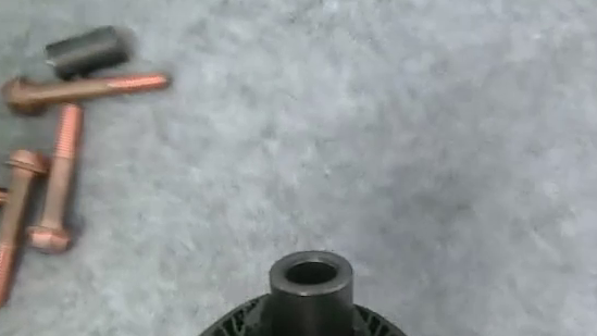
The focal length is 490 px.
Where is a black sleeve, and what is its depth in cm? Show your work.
Pixel: (311, 333)
Endpoints: (275, 333), (353, 333)
Span in the image = 353 - 275 = 78 px
Physical span ≈ 2.0 cm
Depth = focal length × physical span / span in the image = 490 × 2.0 / 78 = 12.6 cm
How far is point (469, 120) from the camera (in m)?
0.27
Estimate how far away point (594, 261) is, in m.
0.26
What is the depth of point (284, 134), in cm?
26.1
